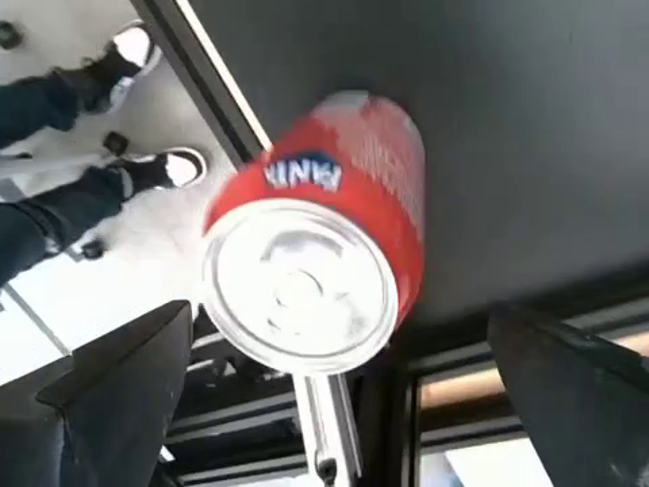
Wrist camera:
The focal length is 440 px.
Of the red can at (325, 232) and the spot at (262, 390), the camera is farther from the spot at (262, 390).
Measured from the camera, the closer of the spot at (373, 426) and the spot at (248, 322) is the spot at (248, 322).
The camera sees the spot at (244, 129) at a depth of twenty-three centimetres.
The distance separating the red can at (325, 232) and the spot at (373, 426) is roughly fifteen centimetres.
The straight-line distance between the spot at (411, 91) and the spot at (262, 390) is twenty-two centimetres.
